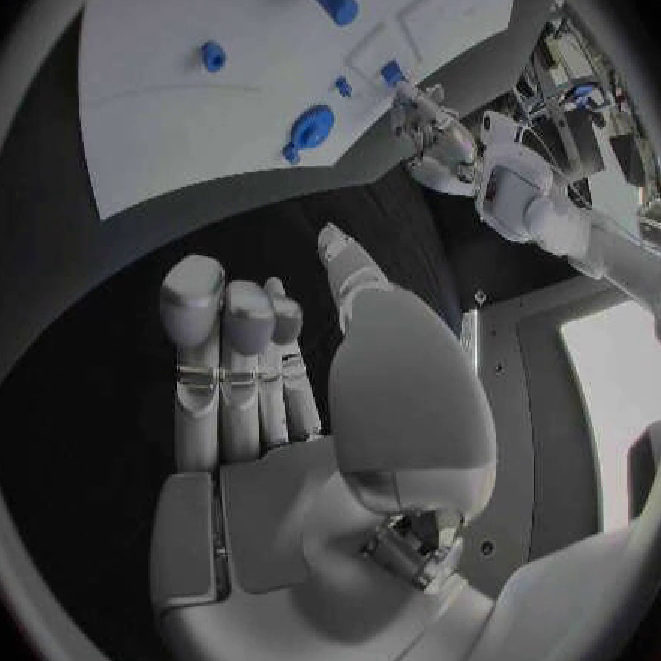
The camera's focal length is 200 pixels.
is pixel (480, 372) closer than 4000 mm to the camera Yes
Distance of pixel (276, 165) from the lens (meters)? 0.250 m
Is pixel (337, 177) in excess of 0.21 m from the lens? Yes
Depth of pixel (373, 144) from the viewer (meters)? 0.388 m
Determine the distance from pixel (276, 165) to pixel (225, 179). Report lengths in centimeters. 7.5 cm
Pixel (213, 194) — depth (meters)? 0.232 m
